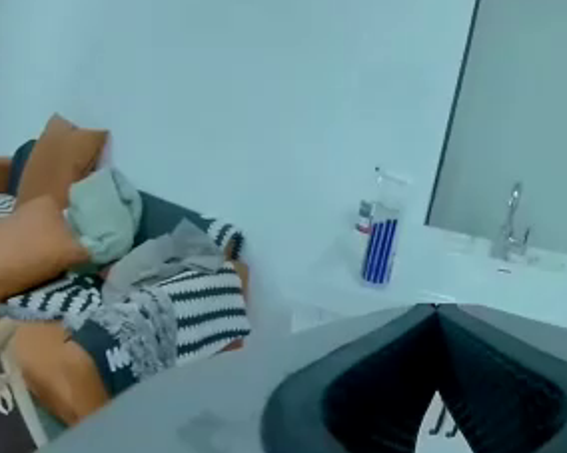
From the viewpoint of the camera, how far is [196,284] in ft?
3.160

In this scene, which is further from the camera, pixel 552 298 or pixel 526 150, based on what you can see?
pixel 526 150

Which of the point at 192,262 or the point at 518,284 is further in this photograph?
the point at 192,262

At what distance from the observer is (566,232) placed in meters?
0.874

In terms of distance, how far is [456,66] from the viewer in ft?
2.555

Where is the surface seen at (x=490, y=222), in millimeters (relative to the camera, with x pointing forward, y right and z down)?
(998, 784, 15)

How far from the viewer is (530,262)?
766mm

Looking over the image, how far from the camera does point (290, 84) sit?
1.020 meters

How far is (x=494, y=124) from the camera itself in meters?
0.909

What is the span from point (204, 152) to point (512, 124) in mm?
1206

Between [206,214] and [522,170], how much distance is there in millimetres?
1250

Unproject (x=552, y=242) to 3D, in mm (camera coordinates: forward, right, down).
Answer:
(907, 1048, 123)

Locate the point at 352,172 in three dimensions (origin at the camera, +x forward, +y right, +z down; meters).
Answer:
(0.997, 0.221, -0.177)

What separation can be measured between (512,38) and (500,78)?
0.637 ft

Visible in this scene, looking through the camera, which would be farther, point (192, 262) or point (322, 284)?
point (192, 262)

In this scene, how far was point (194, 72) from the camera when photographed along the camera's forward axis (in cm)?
117.1

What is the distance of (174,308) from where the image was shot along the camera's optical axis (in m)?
0.857

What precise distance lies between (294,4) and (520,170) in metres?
1.096

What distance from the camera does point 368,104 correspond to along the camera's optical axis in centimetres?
92.5

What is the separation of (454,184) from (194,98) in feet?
3.503

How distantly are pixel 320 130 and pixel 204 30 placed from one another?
25.49 inches
